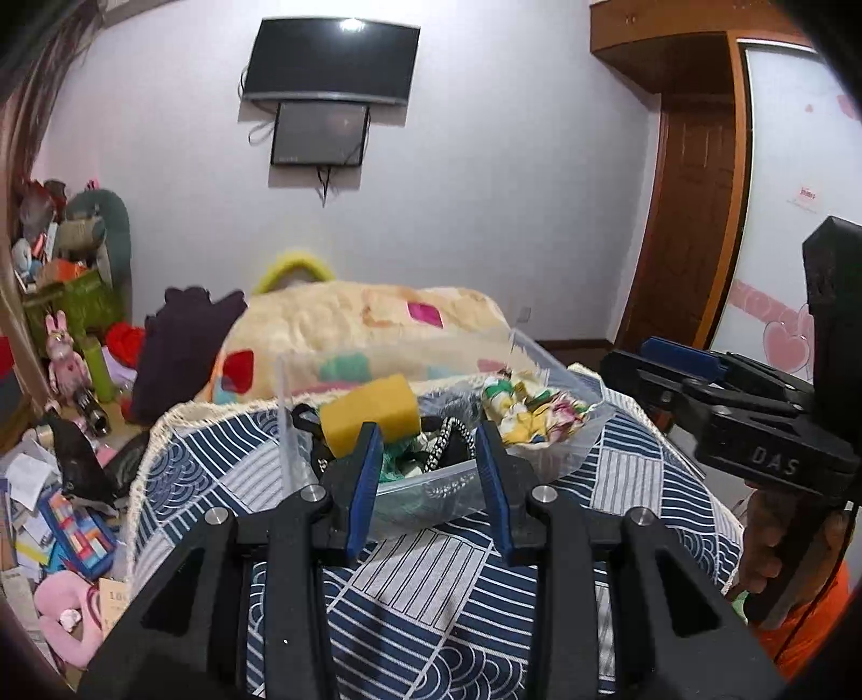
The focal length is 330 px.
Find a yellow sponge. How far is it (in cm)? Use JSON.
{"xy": [372, 412], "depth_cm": 20.4}
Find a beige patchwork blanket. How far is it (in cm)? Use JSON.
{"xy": [367, 322], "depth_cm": 72.0}
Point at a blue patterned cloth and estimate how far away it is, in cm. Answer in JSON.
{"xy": [431, 592], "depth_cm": 17.8}
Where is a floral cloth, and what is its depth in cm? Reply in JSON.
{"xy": [534, 412], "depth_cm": 22.3}
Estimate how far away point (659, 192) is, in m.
1.700
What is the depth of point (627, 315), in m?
2.125
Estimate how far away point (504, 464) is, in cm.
9.4
